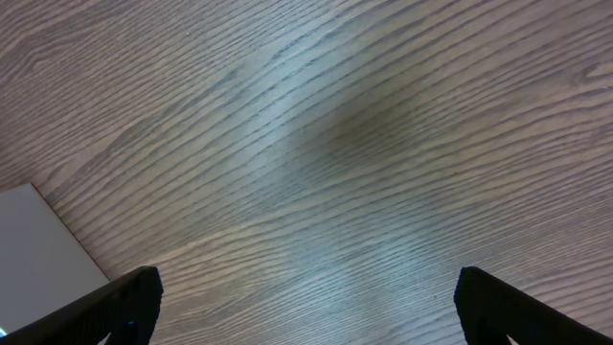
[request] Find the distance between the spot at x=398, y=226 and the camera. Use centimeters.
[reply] approximately 27.9 cm
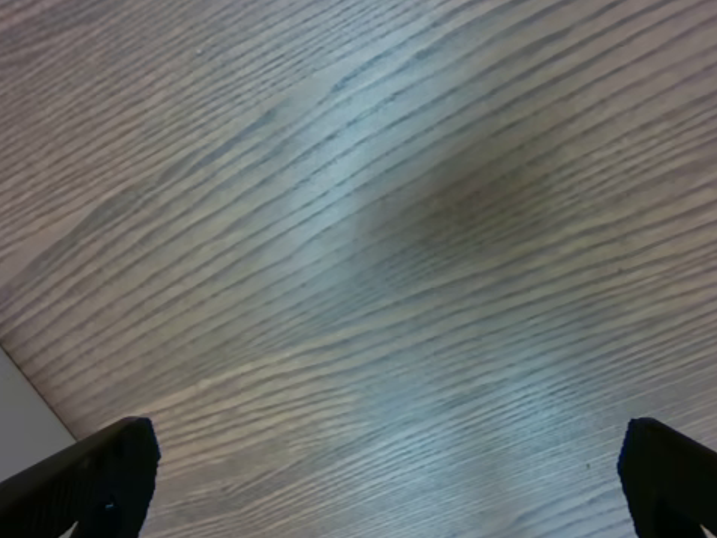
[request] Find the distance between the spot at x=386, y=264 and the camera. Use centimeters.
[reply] approximately 27.0 cm
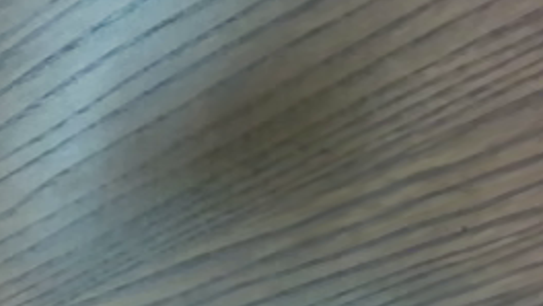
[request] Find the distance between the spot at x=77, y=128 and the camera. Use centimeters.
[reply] approximately 25.5 cm
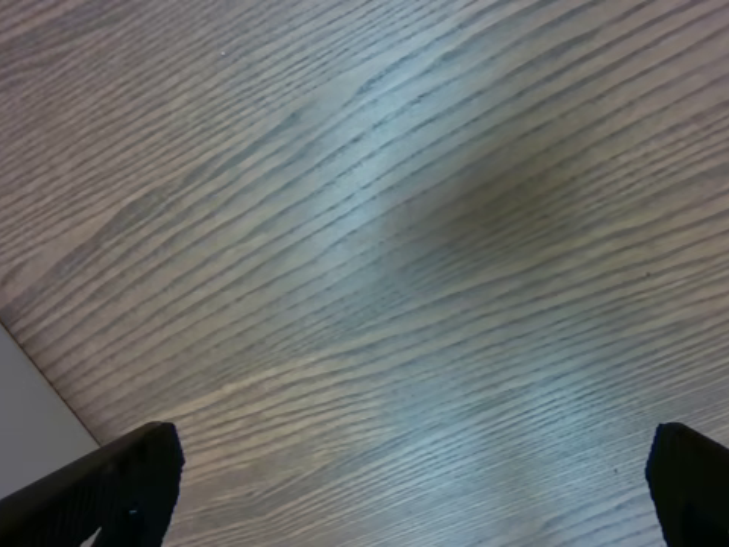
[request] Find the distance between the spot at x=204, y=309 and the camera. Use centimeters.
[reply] approximately 29.6 cm
